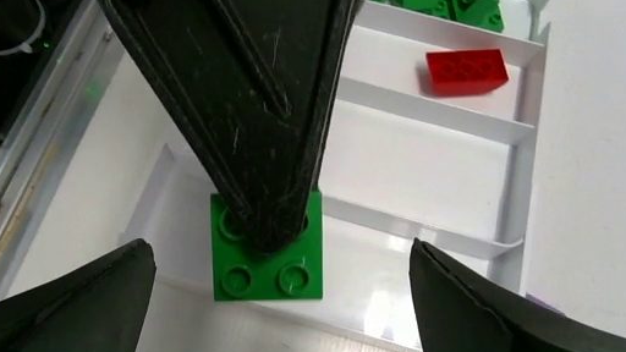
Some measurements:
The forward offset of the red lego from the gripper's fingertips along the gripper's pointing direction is 250 millimeters.
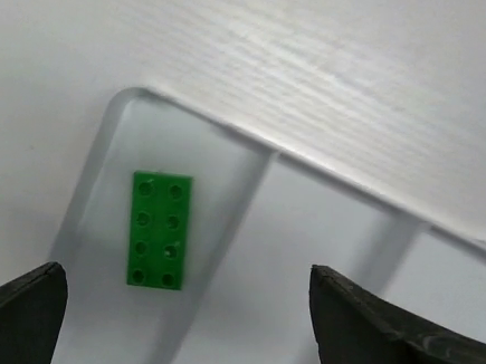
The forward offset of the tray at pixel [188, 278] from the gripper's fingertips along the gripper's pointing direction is 55 millimeters.
